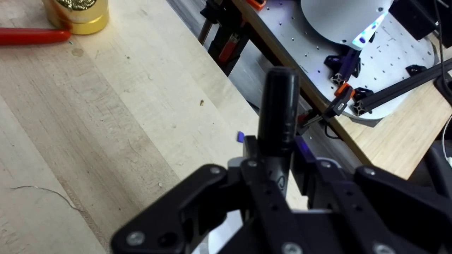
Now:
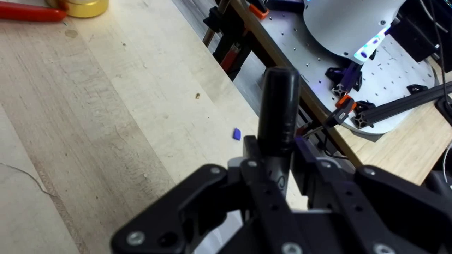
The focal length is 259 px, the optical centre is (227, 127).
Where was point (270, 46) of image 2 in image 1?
[268, 38]
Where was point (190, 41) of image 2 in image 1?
[191, 46]
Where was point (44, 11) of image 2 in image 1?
[49, 34]
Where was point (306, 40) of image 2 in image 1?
[304, 28]
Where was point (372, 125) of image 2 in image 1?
[370, 111]
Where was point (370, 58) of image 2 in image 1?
[370, 41]
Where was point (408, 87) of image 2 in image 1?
[407, 68]
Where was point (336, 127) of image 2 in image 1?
[335, 116]
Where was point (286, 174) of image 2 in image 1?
on the gripper
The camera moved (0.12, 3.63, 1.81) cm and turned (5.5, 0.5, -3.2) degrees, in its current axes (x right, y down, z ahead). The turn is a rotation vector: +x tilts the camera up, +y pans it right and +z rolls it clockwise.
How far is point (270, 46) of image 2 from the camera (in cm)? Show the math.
Same point in image 1: (268, 38)
Lens distortion: small
Corrected for the turn = (268, 38) rotated by (-5.5, -0.5, 3.2) degrees = (269, 67)
Parallax in y = 67 − 46 = 21 px
Pixels from centre = 67 − 127 = -60 px
Depth = (focal length × move down − pixels from centre × move ahead) ÷ parallax = (259 × 3.63 − (-60) × 1.81) ÷ 21 = (940.17 − (-108.6)) ÷ 21 = 1048.77 ÷ 21 = 49.9 cm
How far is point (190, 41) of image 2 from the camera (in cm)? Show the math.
Same point in image 1: (191, 46)
Lens distortion: small
Corrected for the turn = (191, 46) rotated by (-5.5, -0.5, 3.2) degrees = (193, 71)
Parallax in y = 71 − 41 = 30 px
Pixels from centre = 71 − 127 = -56 px
Depth = (focal length × move down − pixels from centre × move ahead) ÷ parallax = (259 × 3.63 − (-56) × 1.81) ÷ 30 = (940.17 − (-101.36)) ÷ 30 = 1041.53 ÷ 30 = 34.7 cm
